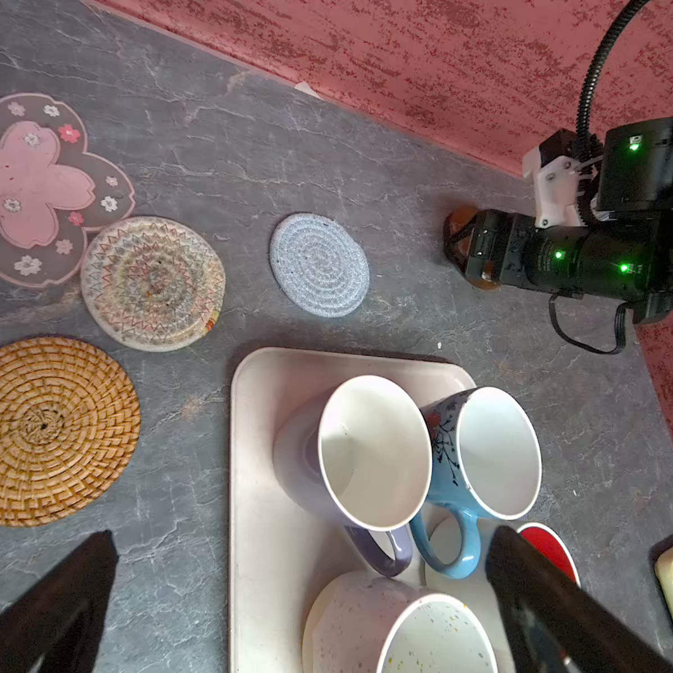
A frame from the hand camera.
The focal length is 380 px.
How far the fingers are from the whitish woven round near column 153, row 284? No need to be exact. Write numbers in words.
two hundred forty-eight millimetres
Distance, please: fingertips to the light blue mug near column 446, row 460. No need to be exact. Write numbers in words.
one hundred eighty-four millimetres
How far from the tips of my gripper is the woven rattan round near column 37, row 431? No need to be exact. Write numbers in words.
two hundred sixteen millimetres
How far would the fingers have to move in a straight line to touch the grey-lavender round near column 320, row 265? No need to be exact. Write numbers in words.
two hundred ninety-nine millimetres
